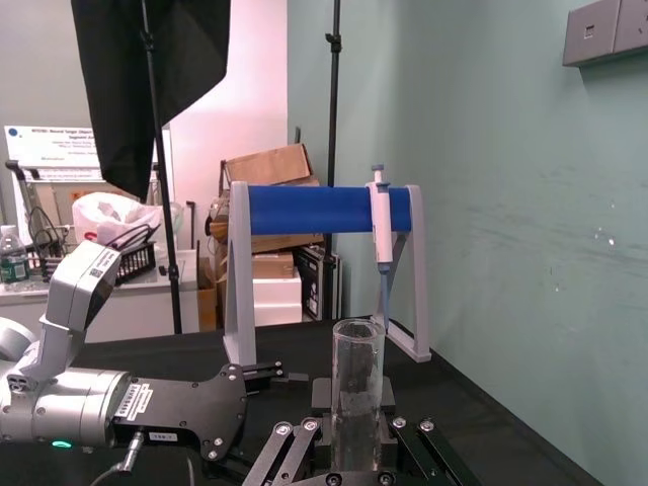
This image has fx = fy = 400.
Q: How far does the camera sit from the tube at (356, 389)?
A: 14 centimeters
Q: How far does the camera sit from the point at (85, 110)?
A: 239 centimeters
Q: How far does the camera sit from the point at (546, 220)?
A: 77 centimeters
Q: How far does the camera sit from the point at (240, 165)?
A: 174 centimeters
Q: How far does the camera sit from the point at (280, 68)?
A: 254 centimeters
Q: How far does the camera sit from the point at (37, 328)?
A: 106 centimeters
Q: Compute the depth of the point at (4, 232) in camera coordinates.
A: 110 centimeters
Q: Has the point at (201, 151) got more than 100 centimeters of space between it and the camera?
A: Yes
